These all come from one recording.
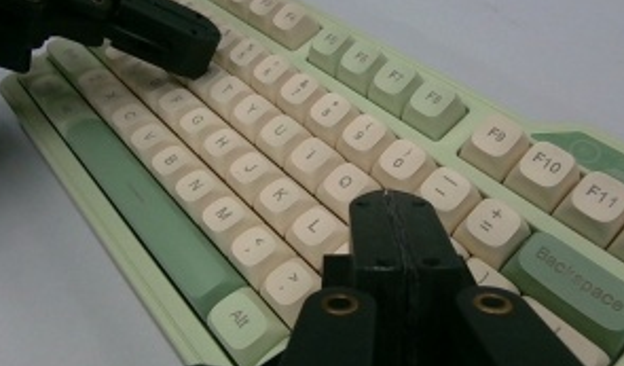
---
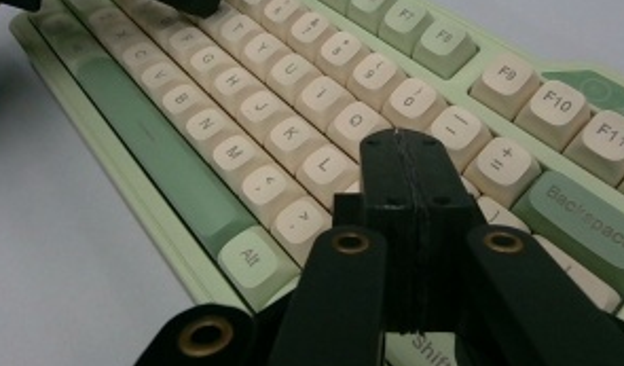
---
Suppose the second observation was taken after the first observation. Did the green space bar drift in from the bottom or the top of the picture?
the bottom
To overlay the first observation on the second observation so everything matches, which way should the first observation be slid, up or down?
up
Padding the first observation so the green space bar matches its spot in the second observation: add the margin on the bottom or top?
bottom
